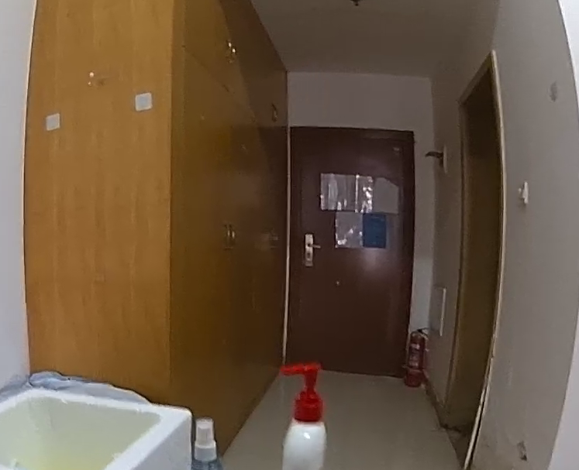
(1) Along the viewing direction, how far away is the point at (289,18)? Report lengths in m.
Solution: about 3.00 m
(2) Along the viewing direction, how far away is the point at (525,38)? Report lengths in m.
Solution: about 1.61 m
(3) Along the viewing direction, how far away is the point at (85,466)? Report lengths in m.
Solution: about 0.38 m
